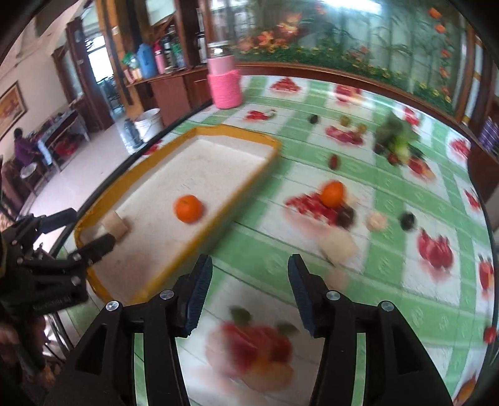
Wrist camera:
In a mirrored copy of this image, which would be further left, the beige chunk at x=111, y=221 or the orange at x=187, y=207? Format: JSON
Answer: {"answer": "the orange"}
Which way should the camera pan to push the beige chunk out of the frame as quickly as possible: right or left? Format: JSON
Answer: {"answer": "right"}
